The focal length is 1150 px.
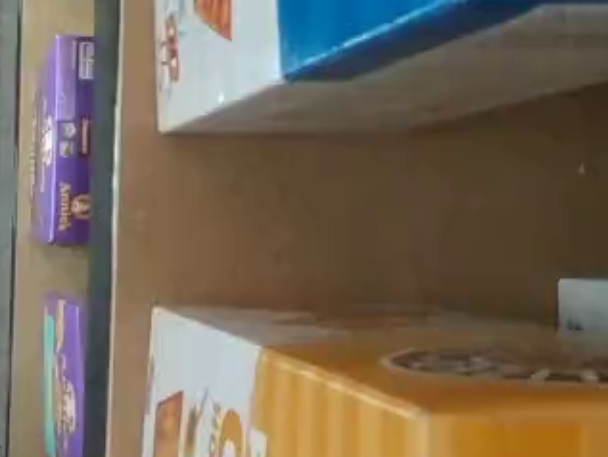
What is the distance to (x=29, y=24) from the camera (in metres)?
0.955

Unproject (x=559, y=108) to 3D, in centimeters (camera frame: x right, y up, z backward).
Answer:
(8.0, 3.8, -36.1)

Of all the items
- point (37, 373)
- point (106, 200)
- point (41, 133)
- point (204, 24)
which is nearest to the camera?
point (204, 24)

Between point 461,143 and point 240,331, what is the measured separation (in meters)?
0.150

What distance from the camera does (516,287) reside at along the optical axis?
0.356m

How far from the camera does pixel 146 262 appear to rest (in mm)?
324

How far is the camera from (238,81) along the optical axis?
23.1 cm

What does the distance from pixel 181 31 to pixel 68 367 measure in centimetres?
54.9

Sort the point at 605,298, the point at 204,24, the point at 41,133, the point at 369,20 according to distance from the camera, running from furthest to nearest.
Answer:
1. the point at 41,133
2. the point at 605,298
3. the point at 204,24
4. the point at 369,20

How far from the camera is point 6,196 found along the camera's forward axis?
101.4 cm

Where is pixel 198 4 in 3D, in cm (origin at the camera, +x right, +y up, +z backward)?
(-2.4, 5.1, -26.3)

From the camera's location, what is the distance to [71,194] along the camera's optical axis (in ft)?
2.493

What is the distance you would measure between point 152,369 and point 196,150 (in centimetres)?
6.3

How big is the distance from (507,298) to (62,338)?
0.535m

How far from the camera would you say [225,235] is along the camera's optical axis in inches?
13.01

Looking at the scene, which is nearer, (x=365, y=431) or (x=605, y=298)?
(x=365, y=431)

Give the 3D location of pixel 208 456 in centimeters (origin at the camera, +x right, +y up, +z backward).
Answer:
(-1.8, -4.4, -22.6)

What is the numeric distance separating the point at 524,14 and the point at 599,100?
0.241 m

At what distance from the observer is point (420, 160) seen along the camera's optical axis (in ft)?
1.139

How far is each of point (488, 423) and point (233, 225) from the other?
216 mm

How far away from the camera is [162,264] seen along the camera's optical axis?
32.5 centimetres

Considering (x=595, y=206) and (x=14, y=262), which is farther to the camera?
(x=14, y=262)

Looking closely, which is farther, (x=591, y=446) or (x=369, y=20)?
(x=369, y=20)
